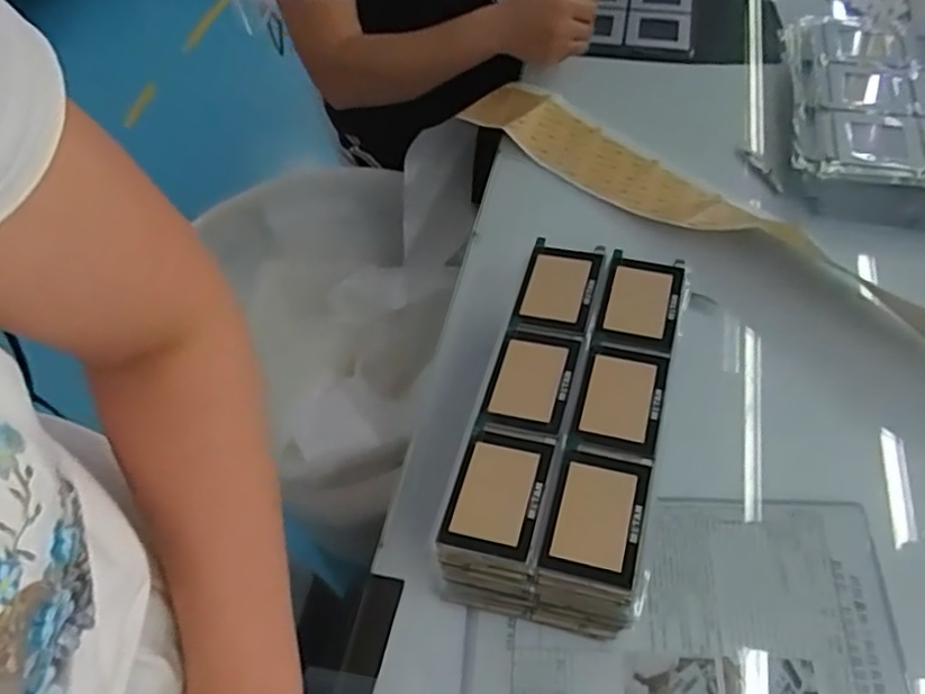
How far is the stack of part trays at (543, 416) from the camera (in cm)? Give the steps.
Edges: (617, 251), (533, 620)
Physical size ≈ 29.5 cm
Size in the image = √((617 - 533)² + (620 - 251)²) = 378 px
Focal length ≈ 690 px
Distance from the camera = focal length × physical size / size in the image = 690 × 29.5 / 378 = 53.8 cm
